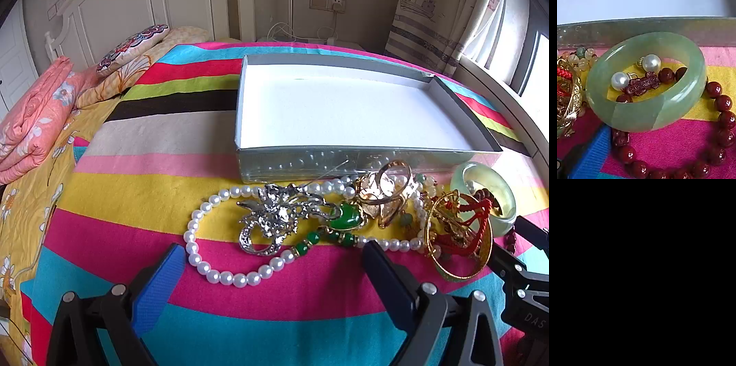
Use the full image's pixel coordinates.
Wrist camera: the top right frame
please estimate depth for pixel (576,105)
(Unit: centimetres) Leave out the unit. 11.8
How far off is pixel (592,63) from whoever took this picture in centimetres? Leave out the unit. 15.1
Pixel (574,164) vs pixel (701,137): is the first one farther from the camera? Nope
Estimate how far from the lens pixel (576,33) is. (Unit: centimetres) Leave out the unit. 14.8
